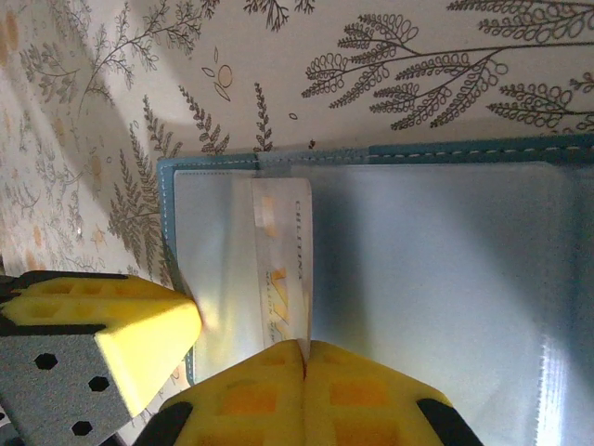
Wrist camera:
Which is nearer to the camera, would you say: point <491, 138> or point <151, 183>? The nearer one is point <491, 138>.
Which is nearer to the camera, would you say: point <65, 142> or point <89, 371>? The nearer one is point <89, 371>.
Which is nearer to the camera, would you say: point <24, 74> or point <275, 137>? The nearer one is point <275, 137>.
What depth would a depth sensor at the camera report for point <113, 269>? The depth is 21.3 cm.
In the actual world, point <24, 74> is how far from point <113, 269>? About 17.4 cm, straight-line.
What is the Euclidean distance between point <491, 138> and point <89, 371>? Looks like 13.1 cm.
